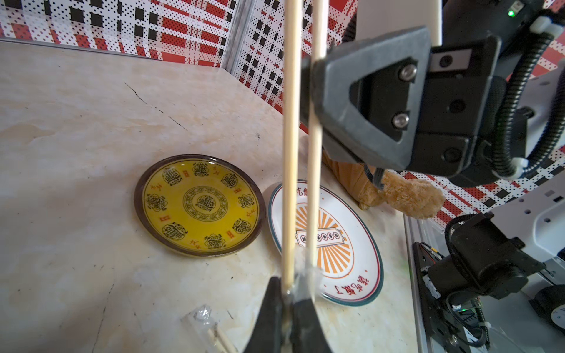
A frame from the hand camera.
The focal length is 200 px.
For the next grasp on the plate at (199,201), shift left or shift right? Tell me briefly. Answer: Left for the plate at (199,201).
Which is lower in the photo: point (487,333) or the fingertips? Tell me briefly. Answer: Point (487,333) is lower in the photo.
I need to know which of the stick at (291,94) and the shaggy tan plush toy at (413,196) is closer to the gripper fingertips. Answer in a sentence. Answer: The stick sits closer.
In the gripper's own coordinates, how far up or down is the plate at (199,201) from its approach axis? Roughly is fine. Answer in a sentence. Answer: Shift 2 inches down.
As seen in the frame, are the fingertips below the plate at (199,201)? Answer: Yes.
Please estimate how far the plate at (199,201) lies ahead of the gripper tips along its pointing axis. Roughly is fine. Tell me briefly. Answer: Around 6 inches to go.
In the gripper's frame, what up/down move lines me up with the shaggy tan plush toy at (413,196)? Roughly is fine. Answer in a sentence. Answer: You'd move 4 inches down.
